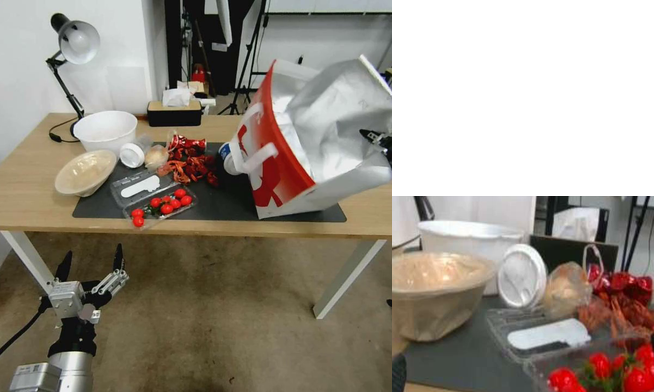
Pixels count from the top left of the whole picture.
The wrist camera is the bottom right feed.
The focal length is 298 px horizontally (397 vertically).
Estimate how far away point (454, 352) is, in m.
0.36
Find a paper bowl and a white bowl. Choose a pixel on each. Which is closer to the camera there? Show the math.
Paper bowl: pixel (428, 290), depth ≈ 31.6 cm
White bowl: pixel (468, 238), depth ≈ 49.6 cm
Comparison: 31.6 < 49.6
Closer to the camera: paper bowl
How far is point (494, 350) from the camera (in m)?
0.37
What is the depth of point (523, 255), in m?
0.47
